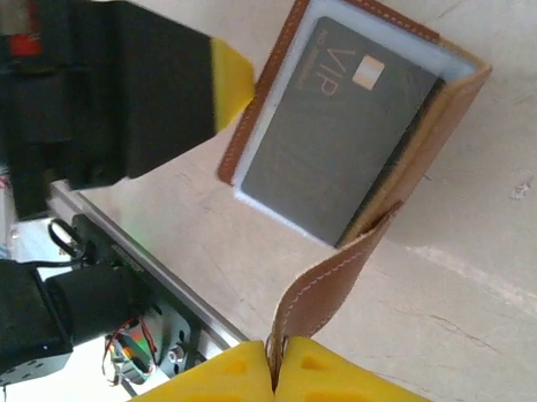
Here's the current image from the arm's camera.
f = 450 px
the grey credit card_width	0.05 m.
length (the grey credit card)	0.08 m.
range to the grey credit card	0.16 m.
